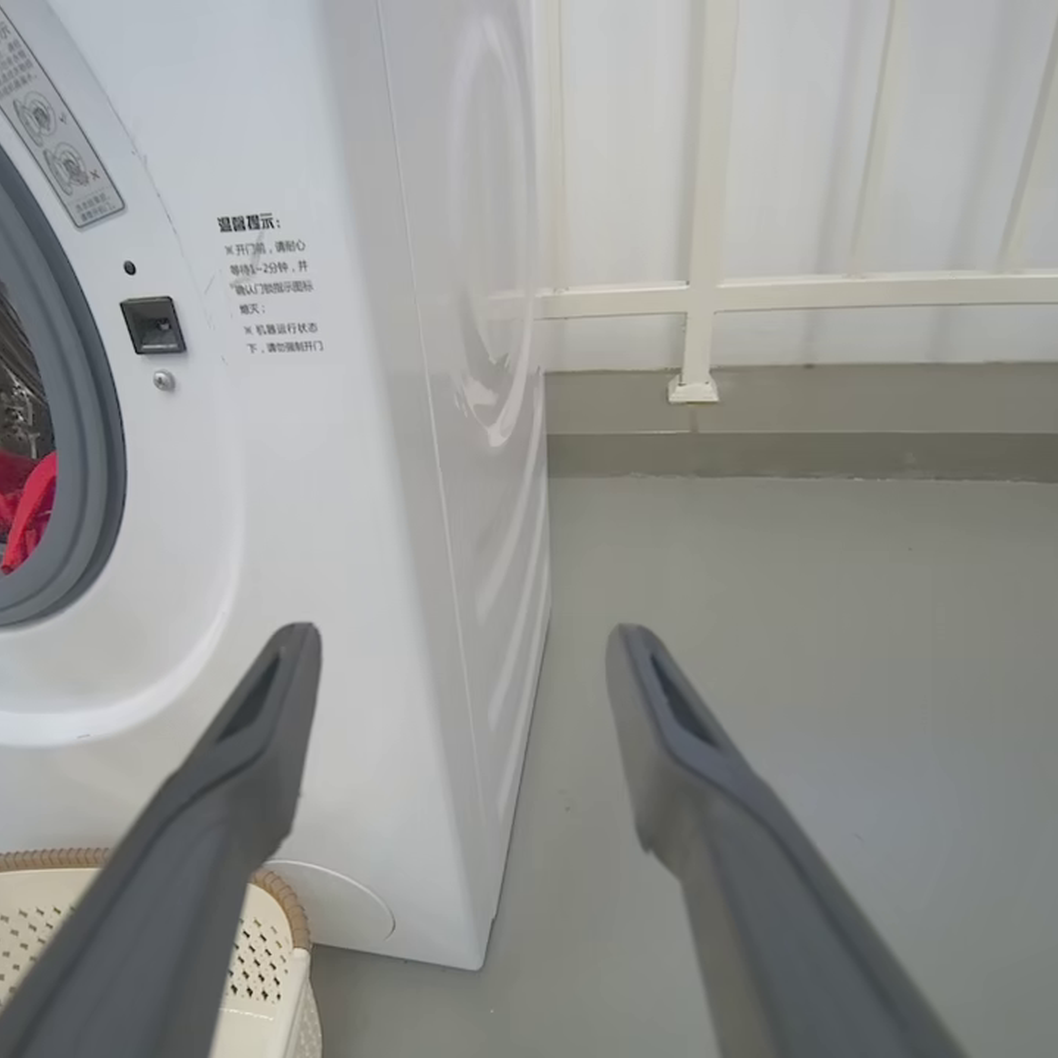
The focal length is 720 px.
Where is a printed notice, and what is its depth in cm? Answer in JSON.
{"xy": [268, 254], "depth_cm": 22.1}
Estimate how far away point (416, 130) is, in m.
0.26
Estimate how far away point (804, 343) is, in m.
0.90
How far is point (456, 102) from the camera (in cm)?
30.0
